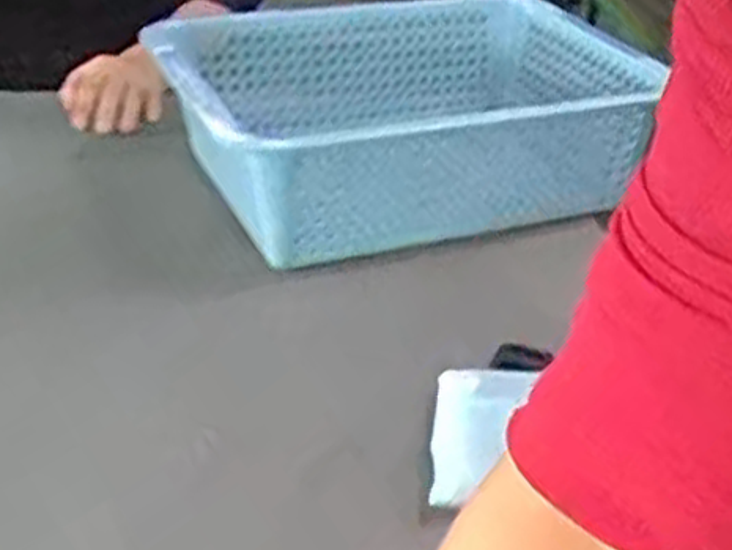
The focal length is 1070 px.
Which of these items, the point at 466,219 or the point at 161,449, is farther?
the point at 466,219

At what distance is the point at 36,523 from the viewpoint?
0.69 m

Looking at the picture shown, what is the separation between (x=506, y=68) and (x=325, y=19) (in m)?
0.20

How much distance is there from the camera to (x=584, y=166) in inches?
34.82

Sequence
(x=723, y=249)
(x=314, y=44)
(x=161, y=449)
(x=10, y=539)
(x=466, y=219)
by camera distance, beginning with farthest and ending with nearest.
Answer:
(x=314, y=44) > (x=466, y=219) > (x=161, y=449) > (x=10, y=539) > (x=723, y=249)

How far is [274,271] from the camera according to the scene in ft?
2.71

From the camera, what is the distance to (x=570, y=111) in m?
0.84

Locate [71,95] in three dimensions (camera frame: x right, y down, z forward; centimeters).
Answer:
(-29.5, -18.1, 110.4)

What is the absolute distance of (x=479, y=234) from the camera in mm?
866

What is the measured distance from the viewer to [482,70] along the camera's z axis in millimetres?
1125

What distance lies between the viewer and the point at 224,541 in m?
0.78

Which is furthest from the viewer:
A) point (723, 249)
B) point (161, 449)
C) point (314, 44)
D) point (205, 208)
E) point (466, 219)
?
point (205, 208)

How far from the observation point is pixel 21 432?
707 millimetres

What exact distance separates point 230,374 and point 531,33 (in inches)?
21.08

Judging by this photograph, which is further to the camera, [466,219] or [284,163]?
[466,219]

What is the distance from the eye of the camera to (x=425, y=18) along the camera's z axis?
3.621ft

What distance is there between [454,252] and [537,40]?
0.36 metres

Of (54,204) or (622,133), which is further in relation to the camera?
(54,204)

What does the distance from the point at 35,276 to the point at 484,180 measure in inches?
19.43

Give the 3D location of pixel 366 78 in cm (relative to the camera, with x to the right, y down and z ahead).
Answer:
(0.0, -20.0, 108.8)

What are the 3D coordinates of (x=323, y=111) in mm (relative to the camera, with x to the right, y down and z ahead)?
(-42, -163, 1074)

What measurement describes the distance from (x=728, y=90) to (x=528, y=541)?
153mm

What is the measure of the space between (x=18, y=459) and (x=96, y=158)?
51.8 centimetres
